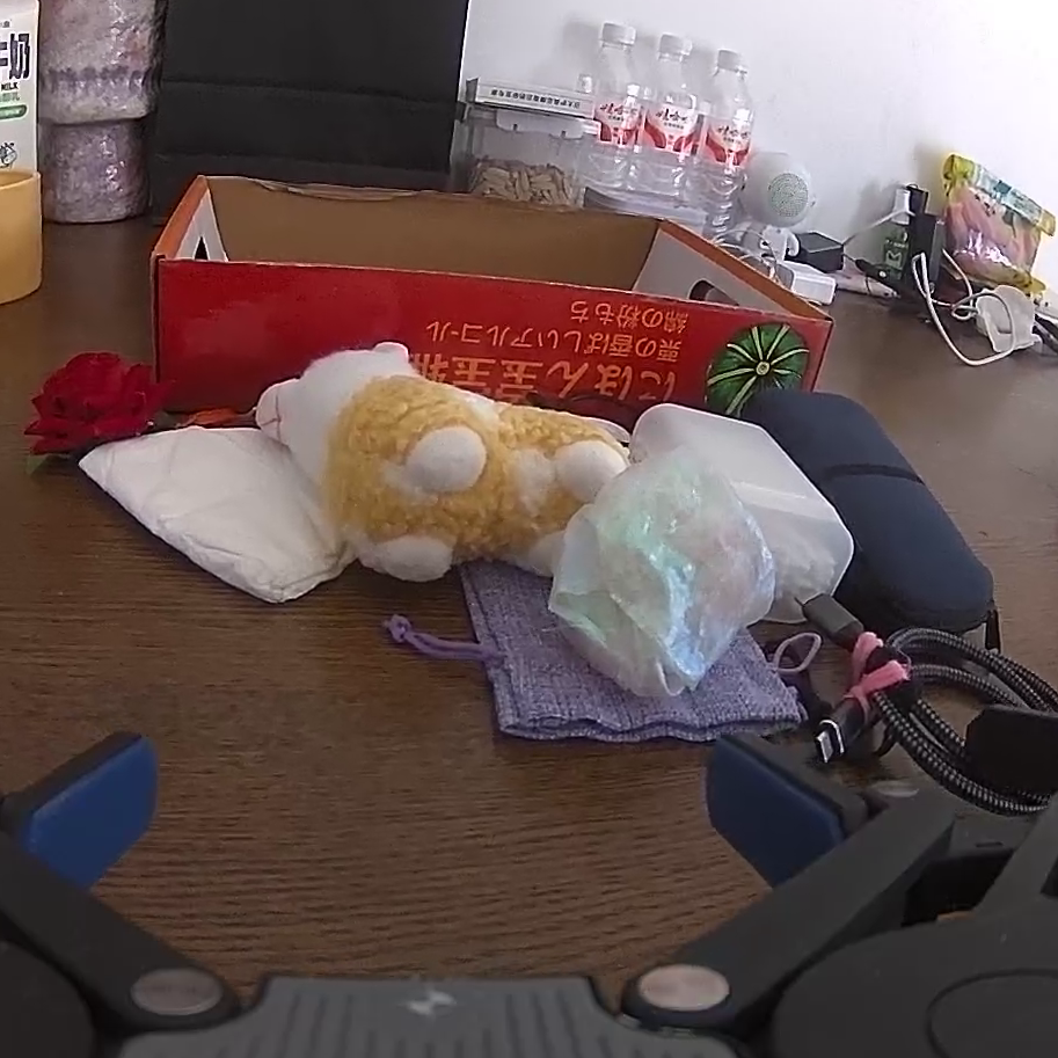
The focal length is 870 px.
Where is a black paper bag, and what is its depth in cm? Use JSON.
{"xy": [319, 5], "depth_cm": 62.0}
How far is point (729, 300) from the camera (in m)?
0.501
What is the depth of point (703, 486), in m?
0.224
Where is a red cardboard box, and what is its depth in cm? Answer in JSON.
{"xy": [505, 298], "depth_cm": 36.3}
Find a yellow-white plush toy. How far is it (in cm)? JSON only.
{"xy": [435, 476], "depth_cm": 24.6}
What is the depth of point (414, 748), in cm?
22.1
